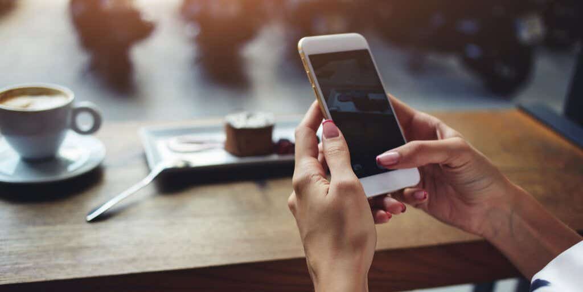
**Question:** need width of the white smartphone
**Answer:** 5.8 cm

**Question:** What is the depth value of the metal spoon?
**Answer:** 76.1 cm

**Question:** What depth would a depth sensor at the camera report for the white smartphone?
**Answer:** 71.8 cm

**Question:** Tell me how long the white smartphone is, end to end.
**Answer:** 15.8 cm

**Question:** Measure the white smartphone at (x=356, y=106) to the metal spoon at (x=135, y=188), straight line.
**Answer:** 23.3 cm

